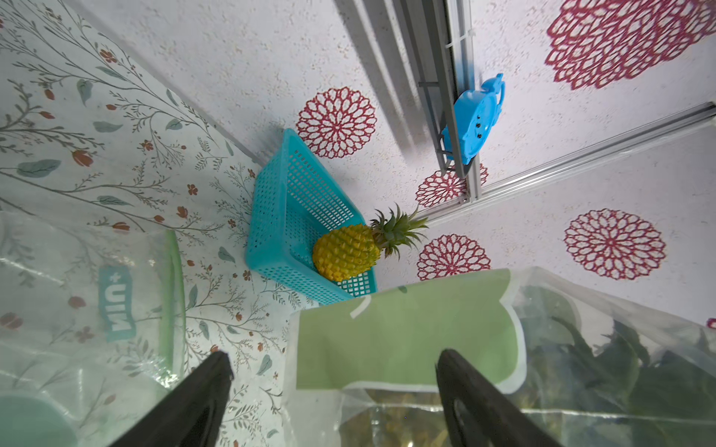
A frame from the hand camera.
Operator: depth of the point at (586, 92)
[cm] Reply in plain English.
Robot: From where the picture was taken, the point at (586, 92) is about 50.1 cm away.
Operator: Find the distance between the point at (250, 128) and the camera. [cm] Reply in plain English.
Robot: By my estimate, the point at (250, 128) is 49.4 cm from the camera.
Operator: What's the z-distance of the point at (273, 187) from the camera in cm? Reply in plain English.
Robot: The distance from the camera to the point at (273, 187) comes out to 40.6 cm.
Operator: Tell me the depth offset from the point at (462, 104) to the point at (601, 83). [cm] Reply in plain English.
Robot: The additional distance from the camera to the point at (601, 83), beyond the point at (462, 104), is 7.1 cm.
